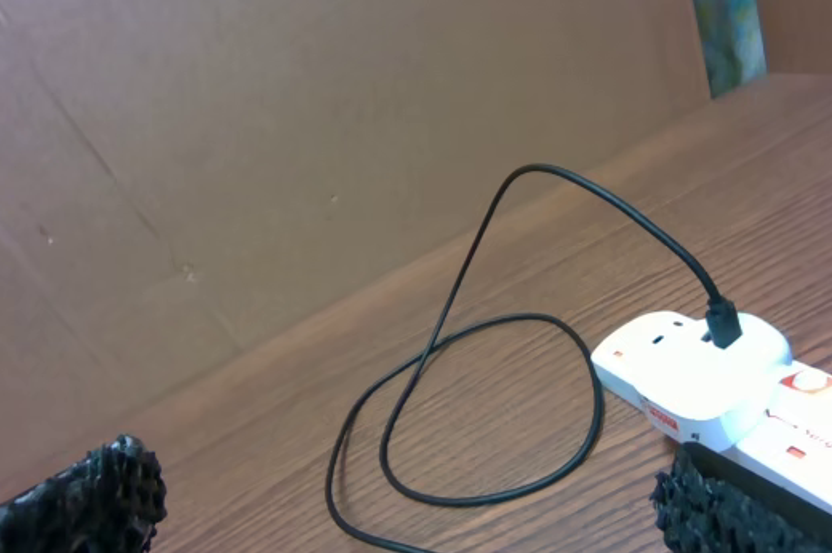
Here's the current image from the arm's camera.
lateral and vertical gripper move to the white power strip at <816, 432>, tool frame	Right 6.9 inches, down 3.4 inches.
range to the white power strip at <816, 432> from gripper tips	8.8 inches.
